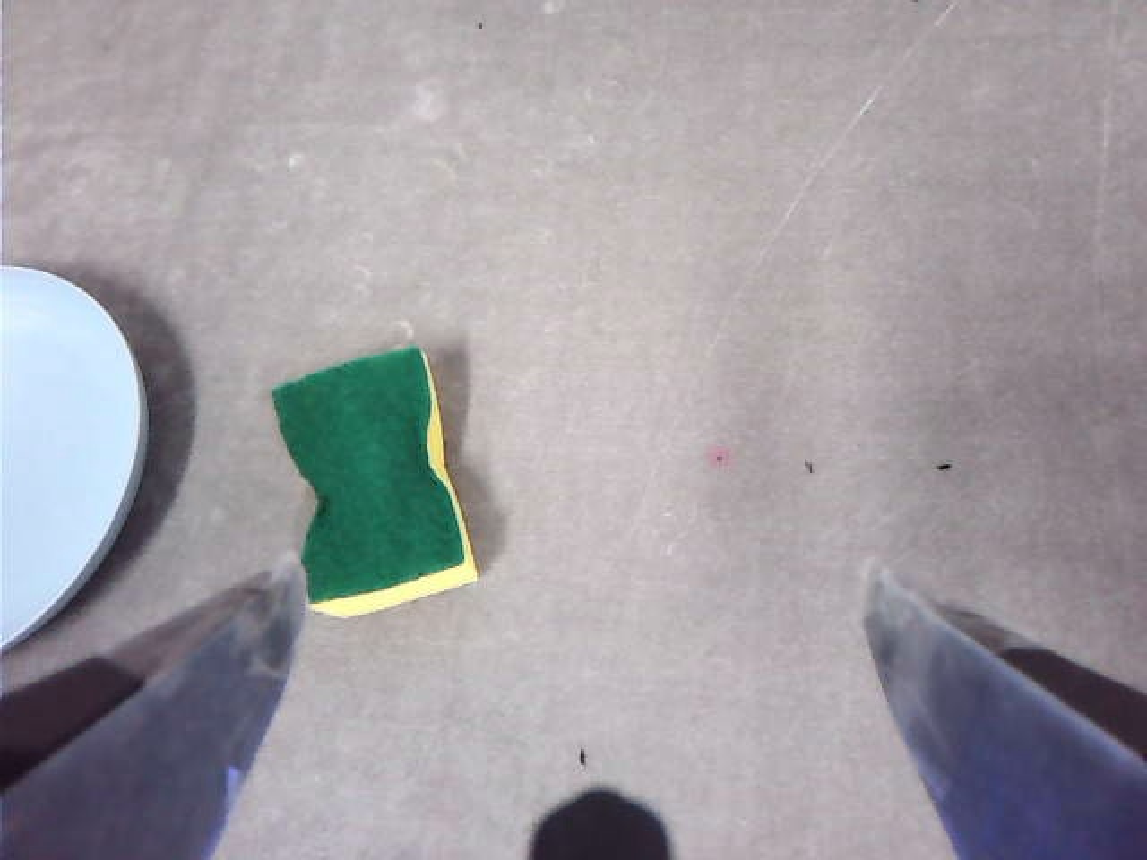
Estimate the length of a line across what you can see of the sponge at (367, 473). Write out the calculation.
True size ~ 10.3 cm
Edge pixels: (342, 364), (397, 602)
Size in the image = sqrt((397 - 342)**2 + (602 - 364)**2) = 244 px
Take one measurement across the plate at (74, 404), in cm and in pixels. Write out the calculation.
True size ~ 15.1 cm
Edge pixels: (73, 285), (73, 593)
Size in the image = 593 - 285 = 308 px
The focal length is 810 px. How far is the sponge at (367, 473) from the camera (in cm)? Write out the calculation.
Depth = focal length * true size / size in the image = 810 * 10.3 / 244 = 34.2 cm
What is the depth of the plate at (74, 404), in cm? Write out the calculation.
Depth = focal length * true size / size in the image = 810 * 15.1 / 308 = 39.7 cm
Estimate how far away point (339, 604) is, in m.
0.32
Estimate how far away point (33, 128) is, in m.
0.46
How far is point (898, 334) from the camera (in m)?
0.36
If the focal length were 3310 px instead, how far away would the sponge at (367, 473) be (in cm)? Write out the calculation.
Depth = focal length * true size / size in the image = 3310 * 10.3 / 244 = 139.7 cm
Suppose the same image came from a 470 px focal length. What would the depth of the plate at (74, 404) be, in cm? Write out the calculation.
Depth = focal length * true size / size in the image = 470 * 15.1 / 308 = 23.0 cm
